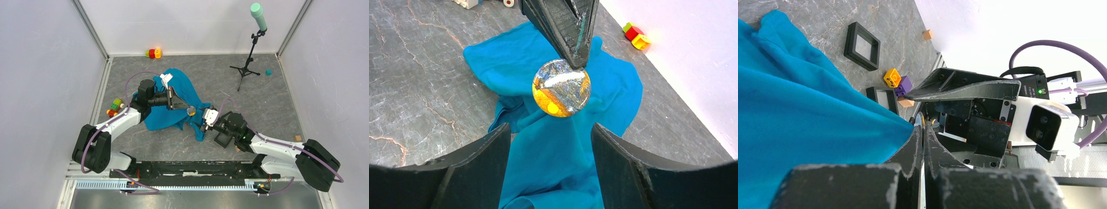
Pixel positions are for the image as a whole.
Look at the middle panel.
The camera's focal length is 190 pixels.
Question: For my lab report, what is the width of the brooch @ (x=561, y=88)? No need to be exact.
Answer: about 4 centimeters

